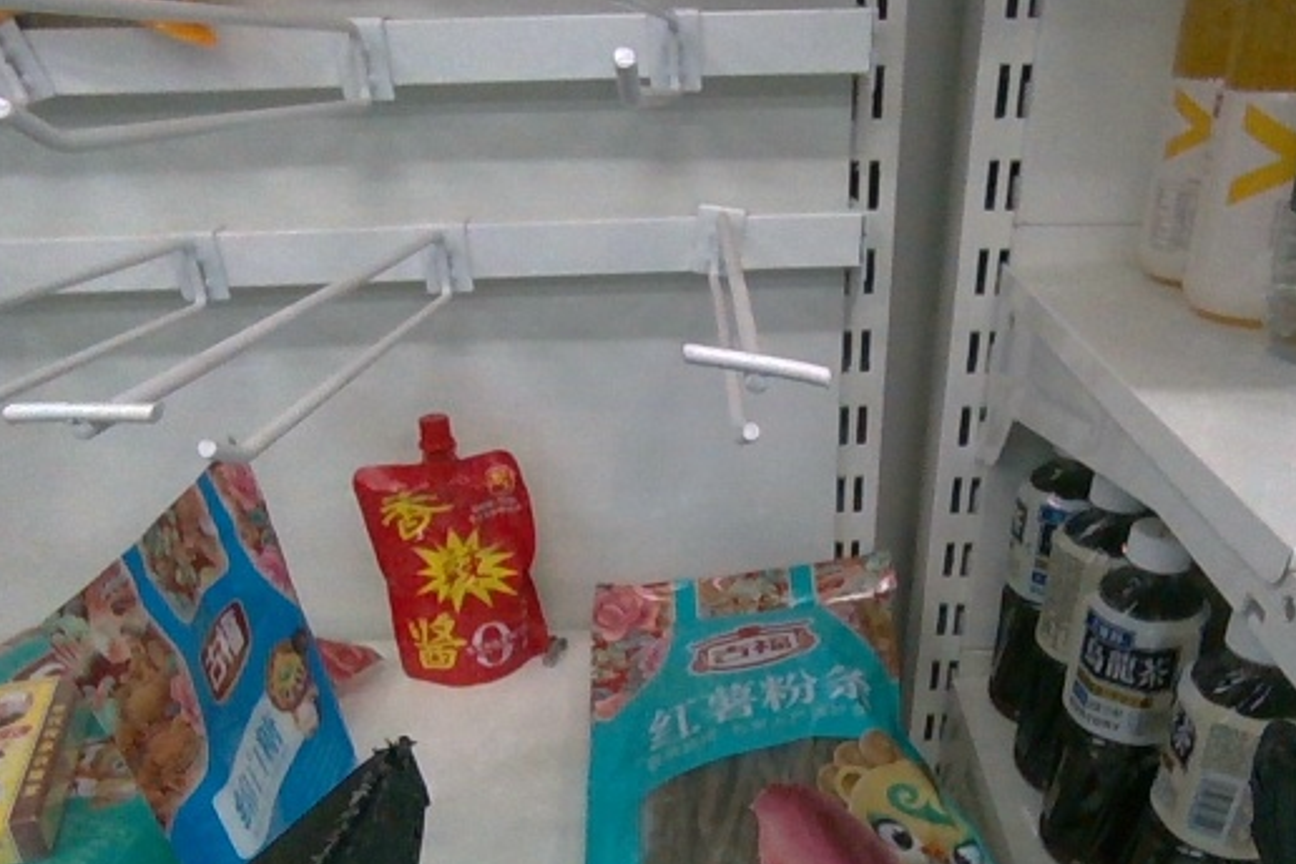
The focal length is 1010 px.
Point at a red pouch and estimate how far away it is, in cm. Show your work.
Pixel: (448, 518)
Edges: (381, 569), (534, 528)
Apparent size = √((534 − 381)² + (569 − 528)²) = 158 px
Physical size ≈ 9.4 cm
Depth = focal length × physical size / apparent size = 1010 × 9.4 / 158 = 60.1 cm
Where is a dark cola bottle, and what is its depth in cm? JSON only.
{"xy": [1146, 614], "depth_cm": 48.3}
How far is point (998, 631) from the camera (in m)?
0.719
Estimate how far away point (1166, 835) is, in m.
0.463
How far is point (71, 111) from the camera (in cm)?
51.7
